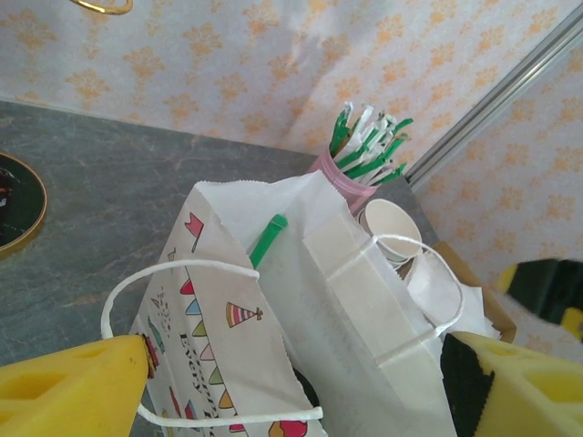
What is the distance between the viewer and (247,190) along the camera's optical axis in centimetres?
24.4

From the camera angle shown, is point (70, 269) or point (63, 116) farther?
point (63, 116)

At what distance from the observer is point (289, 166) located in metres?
0.726

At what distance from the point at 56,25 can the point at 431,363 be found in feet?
1.912

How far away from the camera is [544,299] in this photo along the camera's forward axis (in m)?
0.337

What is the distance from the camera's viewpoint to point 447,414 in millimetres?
239

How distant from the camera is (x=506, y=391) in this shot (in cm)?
6.5

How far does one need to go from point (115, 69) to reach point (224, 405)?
0.518 meters

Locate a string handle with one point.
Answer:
[202, 262]

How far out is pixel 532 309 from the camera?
34.0 centimetres

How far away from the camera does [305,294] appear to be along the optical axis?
33.4 centimetres

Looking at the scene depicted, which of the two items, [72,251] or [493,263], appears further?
[493,263]

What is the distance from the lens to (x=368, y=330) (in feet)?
0.914

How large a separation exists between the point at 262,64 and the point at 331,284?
0.440 metres

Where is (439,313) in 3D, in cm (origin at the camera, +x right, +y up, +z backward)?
(27.0, -16.7, -63.2)

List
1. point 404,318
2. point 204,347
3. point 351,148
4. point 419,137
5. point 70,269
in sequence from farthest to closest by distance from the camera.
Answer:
1. point 419,137
2. point 351,148
3. point 70,269
4. point 404,318
5. point 204,347

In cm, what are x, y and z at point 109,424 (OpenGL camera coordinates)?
(-3.9, -4.6, -7.9)

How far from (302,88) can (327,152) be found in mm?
194
